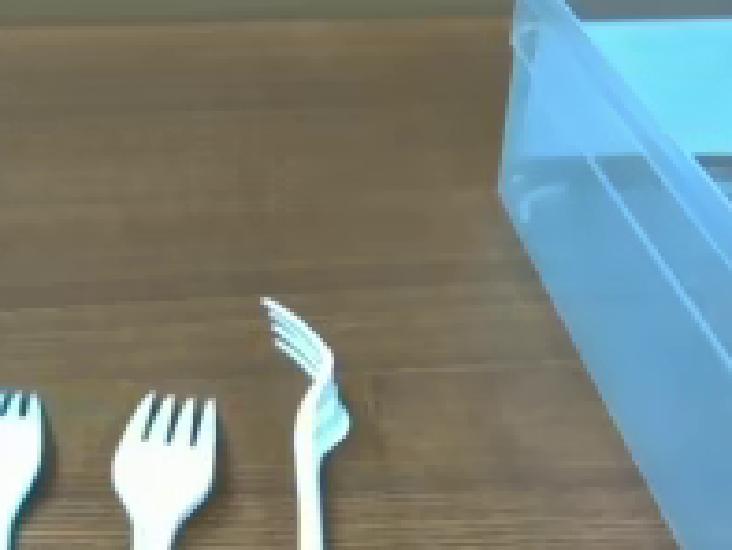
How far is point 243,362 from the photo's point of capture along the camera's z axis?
395 millimetres

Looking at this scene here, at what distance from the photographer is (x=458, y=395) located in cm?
39.4

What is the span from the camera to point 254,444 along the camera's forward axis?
0.36m

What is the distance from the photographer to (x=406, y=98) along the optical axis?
56.0 cm

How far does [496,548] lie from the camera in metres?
0.34

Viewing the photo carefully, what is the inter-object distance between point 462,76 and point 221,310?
21.7cm

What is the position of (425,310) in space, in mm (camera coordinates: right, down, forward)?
(18, 12, 429)

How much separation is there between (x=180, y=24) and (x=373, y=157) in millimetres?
158

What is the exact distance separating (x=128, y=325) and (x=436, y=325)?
0.337ft

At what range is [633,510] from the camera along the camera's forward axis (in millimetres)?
362

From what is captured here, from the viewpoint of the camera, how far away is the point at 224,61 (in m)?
0.58

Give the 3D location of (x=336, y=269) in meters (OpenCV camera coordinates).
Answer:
(-0.012, -0.002, 0.442)

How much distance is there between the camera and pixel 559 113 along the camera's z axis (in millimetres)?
406

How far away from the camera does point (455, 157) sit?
0.52 metres

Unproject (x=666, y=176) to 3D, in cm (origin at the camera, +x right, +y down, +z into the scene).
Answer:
(7.0, -2.4, 31.6)
